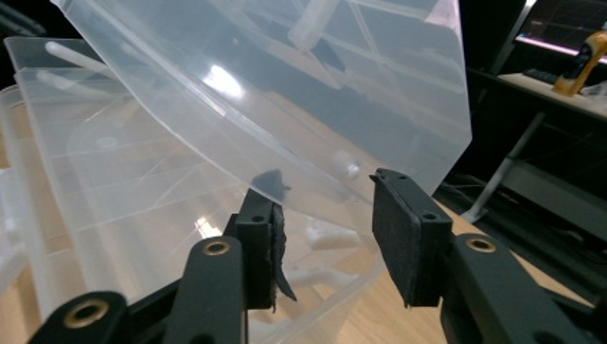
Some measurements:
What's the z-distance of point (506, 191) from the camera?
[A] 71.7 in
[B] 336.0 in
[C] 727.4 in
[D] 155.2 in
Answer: A
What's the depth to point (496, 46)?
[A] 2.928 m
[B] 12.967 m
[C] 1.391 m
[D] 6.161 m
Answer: C
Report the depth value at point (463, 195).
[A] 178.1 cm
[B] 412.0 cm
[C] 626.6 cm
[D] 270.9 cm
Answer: A
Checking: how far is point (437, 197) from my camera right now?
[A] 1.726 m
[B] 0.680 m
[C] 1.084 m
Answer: A
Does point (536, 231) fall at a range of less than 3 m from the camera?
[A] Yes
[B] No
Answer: A
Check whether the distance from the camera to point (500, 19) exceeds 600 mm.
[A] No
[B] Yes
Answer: B
